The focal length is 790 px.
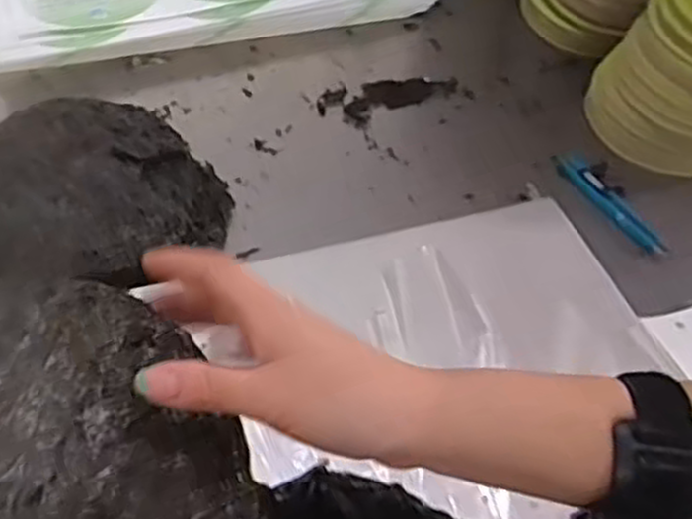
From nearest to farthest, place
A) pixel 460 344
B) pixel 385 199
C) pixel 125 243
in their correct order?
pixel 460 344
pixel 125 243
pixel 385 199

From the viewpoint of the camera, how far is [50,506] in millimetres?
323

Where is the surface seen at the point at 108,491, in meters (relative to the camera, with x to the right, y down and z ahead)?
(-0.105, 0.102, 0.335)

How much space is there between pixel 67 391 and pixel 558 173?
559mm

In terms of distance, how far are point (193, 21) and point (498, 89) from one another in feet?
1.049

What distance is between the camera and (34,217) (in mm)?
607

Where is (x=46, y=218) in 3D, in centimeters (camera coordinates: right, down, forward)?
(-24.7, -3.4, 61.2)

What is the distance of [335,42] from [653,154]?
0.327 meters

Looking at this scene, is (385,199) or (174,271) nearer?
(174,271)

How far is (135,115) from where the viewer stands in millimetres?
684

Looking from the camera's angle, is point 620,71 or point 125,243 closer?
point 125,243

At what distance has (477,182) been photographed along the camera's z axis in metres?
0.761

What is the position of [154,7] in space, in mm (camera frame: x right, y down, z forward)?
(-205, -270, 804)

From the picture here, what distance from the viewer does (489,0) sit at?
35.82 inches

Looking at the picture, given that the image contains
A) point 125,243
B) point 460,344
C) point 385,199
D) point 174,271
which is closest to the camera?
point 174,271

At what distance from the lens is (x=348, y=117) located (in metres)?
0.788

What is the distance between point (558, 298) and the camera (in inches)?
22.90

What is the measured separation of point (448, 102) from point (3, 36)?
0.461 m

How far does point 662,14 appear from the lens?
73.6 cm

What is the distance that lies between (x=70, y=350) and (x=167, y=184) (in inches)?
13.36

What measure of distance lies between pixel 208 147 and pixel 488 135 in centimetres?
27.1

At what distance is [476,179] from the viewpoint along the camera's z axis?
76.3cm
